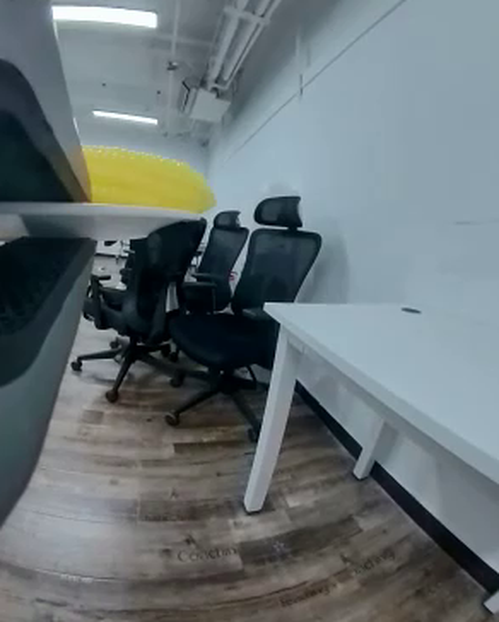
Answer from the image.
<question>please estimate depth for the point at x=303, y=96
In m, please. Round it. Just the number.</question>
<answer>1.6</answer>
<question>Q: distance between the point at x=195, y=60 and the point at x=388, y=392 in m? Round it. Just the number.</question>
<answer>4.4</answer>
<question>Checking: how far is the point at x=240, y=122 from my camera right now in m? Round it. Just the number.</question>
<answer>3.1</answer>
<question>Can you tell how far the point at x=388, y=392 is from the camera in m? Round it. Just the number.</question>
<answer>0.4</answer>
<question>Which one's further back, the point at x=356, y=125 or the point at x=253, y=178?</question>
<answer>point at x=253, y=178</answer>
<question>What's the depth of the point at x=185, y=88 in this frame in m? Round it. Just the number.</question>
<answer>2.7</answer>
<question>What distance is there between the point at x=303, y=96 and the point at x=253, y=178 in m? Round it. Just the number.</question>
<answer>1.1</answer>
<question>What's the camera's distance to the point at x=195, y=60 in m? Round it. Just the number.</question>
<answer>2.5</answer>
